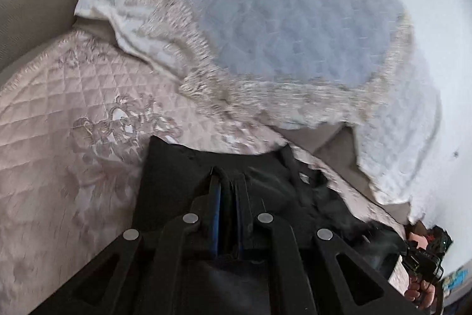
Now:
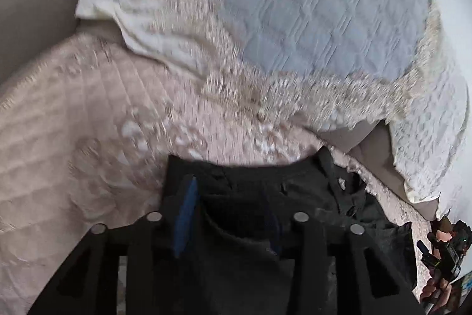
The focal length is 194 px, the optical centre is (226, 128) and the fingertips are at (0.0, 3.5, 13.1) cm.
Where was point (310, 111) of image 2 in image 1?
[274, 111]
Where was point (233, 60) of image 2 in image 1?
[208, 63]
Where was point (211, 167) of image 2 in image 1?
[185, 150]
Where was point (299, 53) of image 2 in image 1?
[265, 59]
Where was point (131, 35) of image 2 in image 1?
[123, 36]
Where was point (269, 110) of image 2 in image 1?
[236, 108]
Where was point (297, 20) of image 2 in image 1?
[266, 32]
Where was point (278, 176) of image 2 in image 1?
[240, 163]
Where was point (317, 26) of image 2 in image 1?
[284, 37]
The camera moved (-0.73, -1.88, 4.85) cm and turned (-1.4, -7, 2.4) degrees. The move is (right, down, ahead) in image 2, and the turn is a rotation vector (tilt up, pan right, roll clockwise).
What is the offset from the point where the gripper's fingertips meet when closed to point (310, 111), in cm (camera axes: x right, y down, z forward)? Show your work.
In image 1: (274, 111)
Lens distortion: too large to triangulate
Estimated depth ≈ 32.0 cm
Right of the camera ≈ 15.0 cm
Down from the camera ≈ -2.9 cm
Offset = (right, down, depth) − fingertips = (15.0, -2.9, 32.0) − (0.0, 3.5, 13.1) = (15.0, -6.4, 18.9) cm
Is that point where the fingertips would close? no
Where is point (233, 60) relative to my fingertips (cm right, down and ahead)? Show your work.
In image 1: (208, 63)
Lens distortion: small
Corrected for the turn = (208, 63) rotated by (1.4, 7, -2.4) degrees = (229, 58)
Disparity in x = 229 − 233 = -4 px, too small to triangulate
Estimated depth ≈ 27.9 cm
Right of the camera ≈ 1.1 cm
Down from the camera ≈ -10.2 cm
Offset = (right, down, depth) − fingertips = (1.1, -10.2, 27.9) − (0.0, 3.5, 13.1) = (1.1, -13.7, 14.8) cm
Is that point where the fingertips would close? no
